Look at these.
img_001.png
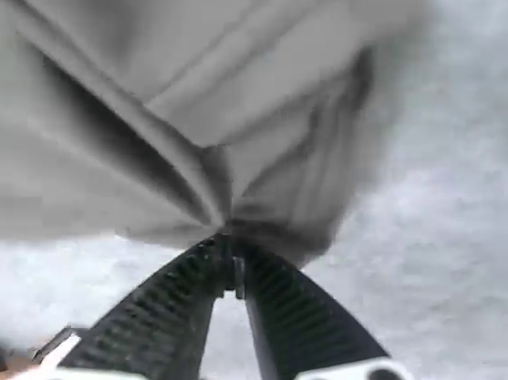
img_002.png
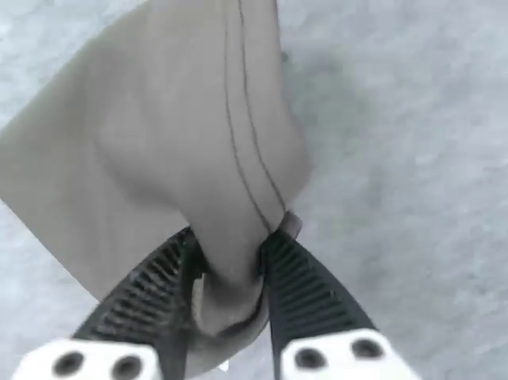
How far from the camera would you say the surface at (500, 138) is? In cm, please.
21.0 centimetres.
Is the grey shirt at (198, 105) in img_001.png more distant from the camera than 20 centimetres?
No.
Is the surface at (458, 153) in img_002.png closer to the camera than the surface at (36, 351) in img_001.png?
Yes.
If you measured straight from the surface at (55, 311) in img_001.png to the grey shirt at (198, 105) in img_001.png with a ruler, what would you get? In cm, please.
16.5 centimetres.
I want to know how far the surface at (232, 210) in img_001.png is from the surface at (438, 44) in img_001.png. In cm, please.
8.3 centimetres.
